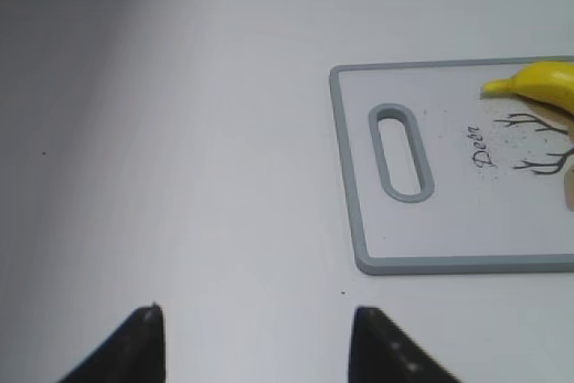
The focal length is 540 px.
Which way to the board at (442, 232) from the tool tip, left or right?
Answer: For the board, it's right.
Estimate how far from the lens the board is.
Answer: I'd say 39.8 cm.
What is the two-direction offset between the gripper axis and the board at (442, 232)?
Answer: Move the gripper 13.9 cm to the right and 8.7 cm down.
